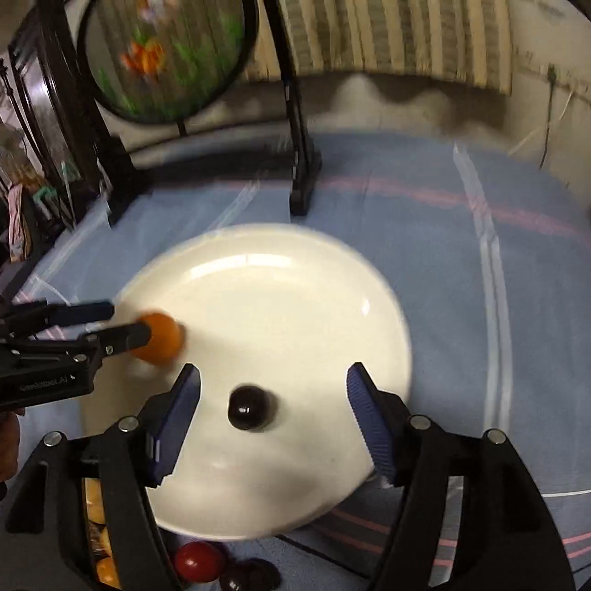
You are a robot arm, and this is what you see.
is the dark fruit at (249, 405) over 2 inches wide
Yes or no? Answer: No
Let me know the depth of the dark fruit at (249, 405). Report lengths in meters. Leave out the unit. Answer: 0.162
